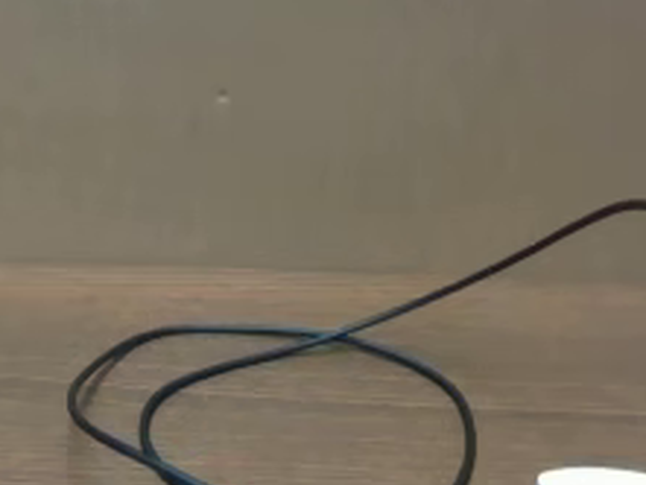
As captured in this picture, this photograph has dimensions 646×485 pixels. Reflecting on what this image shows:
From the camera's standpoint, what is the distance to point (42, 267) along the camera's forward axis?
60.8 centimetres

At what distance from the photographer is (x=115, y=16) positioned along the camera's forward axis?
22.41 inches

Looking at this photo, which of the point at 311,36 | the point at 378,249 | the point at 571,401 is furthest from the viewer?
the point at 378,249

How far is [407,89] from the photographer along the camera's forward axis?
0.608m

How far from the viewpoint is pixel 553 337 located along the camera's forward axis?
1.897 ft

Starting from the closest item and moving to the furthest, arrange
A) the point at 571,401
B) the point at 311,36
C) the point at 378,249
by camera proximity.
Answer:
the point at 571,401 → the point at 311,36 → the point at 378,249

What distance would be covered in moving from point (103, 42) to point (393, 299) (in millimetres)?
240

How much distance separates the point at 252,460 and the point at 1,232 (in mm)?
274

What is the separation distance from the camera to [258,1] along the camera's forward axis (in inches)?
22.72

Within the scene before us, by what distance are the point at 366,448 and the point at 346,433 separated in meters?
0.014

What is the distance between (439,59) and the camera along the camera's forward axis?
60.4 cm

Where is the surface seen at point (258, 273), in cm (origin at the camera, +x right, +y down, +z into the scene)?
(-4.4, 2.1, 62.7)

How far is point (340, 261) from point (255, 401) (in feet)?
0.597

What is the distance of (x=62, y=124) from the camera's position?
23.14 inches

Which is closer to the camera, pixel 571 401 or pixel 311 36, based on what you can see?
pixel 571 401

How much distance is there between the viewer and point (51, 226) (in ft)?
2.002

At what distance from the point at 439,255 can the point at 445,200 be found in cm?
3.8

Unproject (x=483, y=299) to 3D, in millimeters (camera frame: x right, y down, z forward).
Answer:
(97, 37, 623)

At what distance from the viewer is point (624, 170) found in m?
0.644

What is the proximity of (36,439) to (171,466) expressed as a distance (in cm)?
6.6

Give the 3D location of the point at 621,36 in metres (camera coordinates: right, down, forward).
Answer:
(0.173, -0.121, 0.612)
